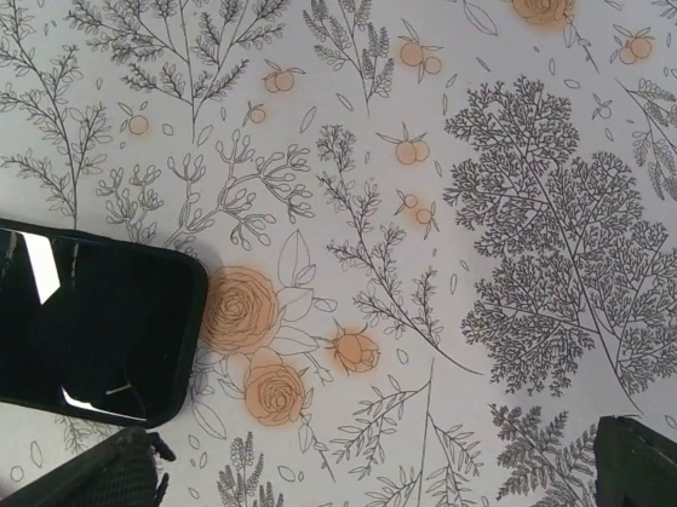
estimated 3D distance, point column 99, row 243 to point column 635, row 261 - 23.5 cm
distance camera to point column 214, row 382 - 22.8 cm
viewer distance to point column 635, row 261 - 22.4 cm
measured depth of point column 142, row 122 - 24.5 cm
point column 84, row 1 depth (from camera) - 25.5 cm
